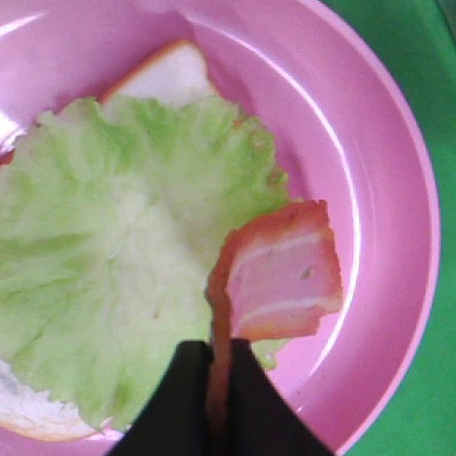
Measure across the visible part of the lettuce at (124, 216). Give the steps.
Physical size ≈ 11.1 cm
Edge pixels: (20, 378), (201, 99)
Apparent size = √((201 - 20)² + (378 - 99)²) = 333 px
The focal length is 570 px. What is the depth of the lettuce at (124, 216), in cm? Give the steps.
Distance = focal length · physical size / apparent size = 570 · 11.1 / 333 = 19.0 cm
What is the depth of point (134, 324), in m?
0.196
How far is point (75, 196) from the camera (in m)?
0.180
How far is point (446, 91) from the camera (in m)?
0.221
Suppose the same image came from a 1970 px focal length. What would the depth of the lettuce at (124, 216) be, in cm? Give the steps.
Distance = focal length · physical size / apparent size = 1970 · 11.1 / 333 = 65.7 cm
